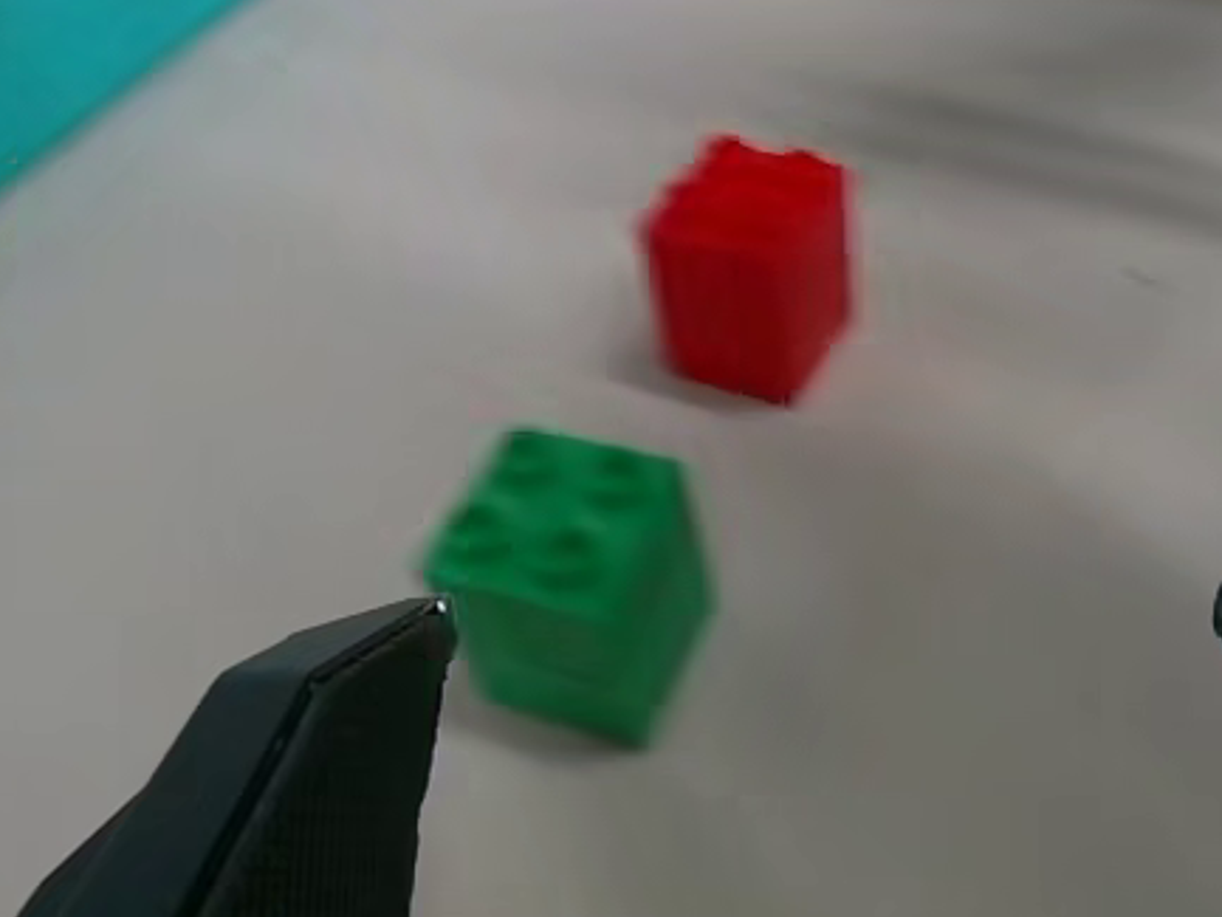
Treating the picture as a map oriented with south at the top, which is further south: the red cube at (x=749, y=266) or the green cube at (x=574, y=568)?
the red cube
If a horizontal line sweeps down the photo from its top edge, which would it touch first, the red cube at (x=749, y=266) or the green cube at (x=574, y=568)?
the red cube
